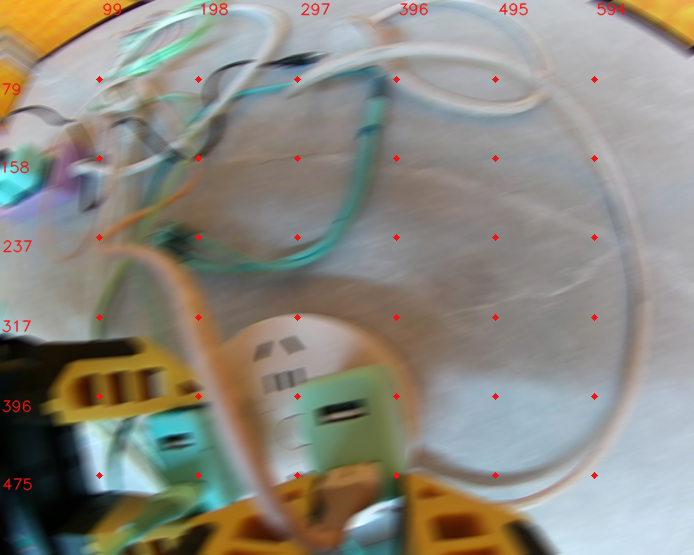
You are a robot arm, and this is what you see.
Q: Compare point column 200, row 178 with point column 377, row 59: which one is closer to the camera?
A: point column 377, row 59
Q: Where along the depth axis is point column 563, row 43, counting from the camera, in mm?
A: 169
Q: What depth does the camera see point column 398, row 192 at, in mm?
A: 179
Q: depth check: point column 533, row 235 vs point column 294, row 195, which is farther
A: point column 294, row 195
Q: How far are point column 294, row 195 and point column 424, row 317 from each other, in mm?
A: 93
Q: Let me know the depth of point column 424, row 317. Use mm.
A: 170
